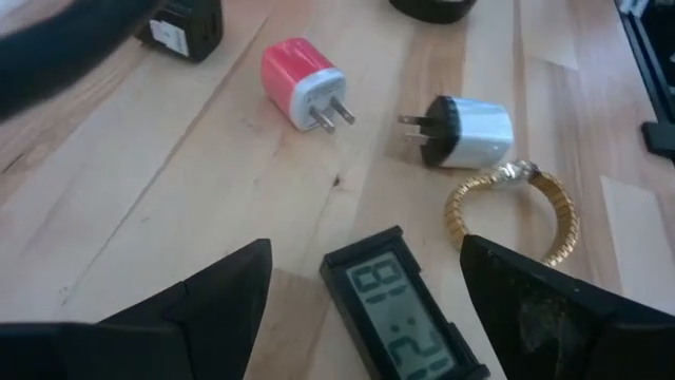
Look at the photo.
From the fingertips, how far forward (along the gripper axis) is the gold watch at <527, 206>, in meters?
Roughly 0.065 m.

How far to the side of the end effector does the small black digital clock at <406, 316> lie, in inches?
0.6 in right or so.

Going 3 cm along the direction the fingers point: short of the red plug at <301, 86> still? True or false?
True

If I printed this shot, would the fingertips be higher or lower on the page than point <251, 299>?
The fingertips are higher in the shot.

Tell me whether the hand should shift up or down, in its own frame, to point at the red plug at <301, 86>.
It's up.

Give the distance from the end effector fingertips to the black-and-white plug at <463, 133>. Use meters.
0.082 m, roughly.

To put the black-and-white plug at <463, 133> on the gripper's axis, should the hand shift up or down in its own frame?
The gripper should go up.

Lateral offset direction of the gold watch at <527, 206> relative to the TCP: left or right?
Right, I think.

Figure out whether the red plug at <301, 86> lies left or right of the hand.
I'm going with left.

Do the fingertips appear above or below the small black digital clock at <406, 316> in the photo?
The fingertips appear above the small black digital clock at <406, 316> in the photo.

